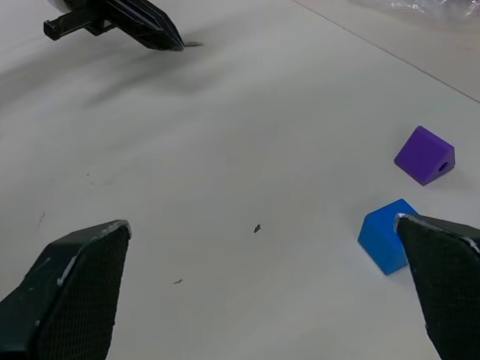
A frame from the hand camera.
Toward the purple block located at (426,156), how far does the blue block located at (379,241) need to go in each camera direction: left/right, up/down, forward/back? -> Right 5.1 cm, up 5.5 cm, forward 4.4 cm.
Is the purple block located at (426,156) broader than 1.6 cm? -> Yes.
